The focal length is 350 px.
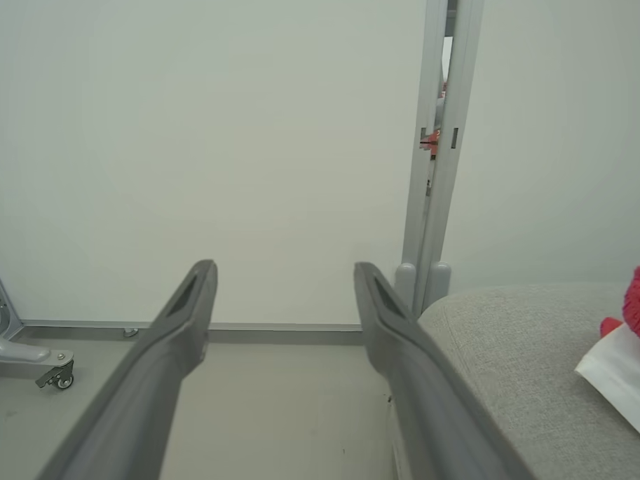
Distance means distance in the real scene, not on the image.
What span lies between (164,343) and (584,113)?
75.2 cm

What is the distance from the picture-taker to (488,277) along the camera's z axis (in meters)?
0.741

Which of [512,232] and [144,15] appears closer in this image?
[144,15]

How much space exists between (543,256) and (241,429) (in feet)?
2.197

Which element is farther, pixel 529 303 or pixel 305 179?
pixel 305 179

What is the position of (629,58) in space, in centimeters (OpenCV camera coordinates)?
(48.4, -28.5, 57.8)

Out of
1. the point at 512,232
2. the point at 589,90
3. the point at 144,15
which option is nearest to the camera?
the point at 144,15

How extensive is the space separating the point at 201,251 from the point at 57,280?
1.218ft

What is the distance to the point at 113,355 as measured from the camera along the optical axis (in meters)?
0.773

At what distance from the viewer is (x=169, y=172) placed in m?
0.629

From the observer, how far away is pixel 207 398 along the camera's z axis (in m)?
0.677

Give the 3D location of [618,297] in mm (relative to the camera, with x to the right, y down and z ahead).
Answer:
(327, 63, 409)

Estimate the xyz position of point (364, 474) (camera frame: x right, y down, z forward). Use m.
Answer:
(0.073, 0.382, 0.561)

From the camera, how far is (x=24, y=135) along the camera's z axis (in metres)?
0.586

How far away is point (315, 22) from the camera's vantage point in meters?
0.541

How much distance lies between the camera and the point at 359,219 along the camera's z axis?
0.682 m

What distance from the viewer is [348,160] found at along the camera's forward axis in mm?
634

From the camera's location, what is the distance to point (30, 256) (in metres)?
0.695

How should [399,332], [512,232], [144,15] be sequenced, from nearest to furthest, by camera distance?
[399,332] < [144,15] < [512,232]

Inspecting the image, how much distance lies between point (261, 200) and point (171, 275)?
272 millimetres

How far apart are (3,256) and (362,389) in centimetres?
86.1

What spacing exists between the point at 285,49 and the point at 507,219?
0.506 meters

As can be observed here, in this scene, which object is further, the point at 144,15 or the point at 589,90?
the point at 589,90
